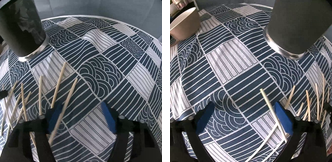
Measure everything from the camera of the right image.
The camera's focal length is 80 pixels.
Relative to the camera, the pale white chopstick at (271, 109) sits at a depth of 116 millimetres.
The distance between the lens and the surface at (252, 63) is 131 millimetres.
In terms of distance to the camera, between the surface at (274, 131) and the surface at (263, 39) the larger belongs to the surface at (263, 39).
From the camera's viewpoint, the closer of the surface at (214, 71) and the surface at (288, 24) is the surface at (288, 24).
